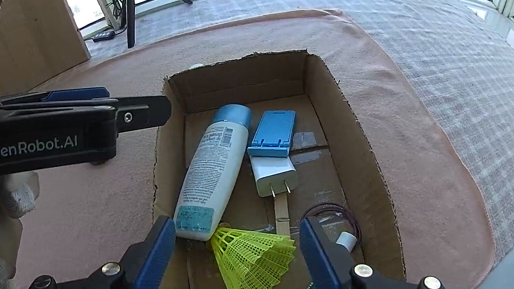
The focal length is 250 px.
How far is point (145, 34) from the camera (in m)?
0.45
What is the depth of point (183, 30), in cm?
42.8
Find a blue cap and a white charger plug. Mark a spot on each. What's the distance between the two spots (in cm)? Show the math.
Blue cap: at (233, 114), depth: about 24.3 cm
White charger plug: at (273, 175), depth: about 20.4 cm
Difference across the image: about 6.6 cm
Depth difference = 24.3 - 20.4 = 3.9 cm
Straight-line distance = sqrt(difference across the image^2 + depth difference^2) = sqrt(6.6^2 + 3.9^2) = 7.7 cm
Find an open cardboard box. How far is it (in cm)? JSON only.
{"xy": [369, 151], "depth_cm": 17.5}
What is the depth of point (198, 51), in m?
0.38
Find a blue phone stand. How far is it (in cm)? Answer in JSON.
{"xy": [273, 133], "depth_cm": 23.8}
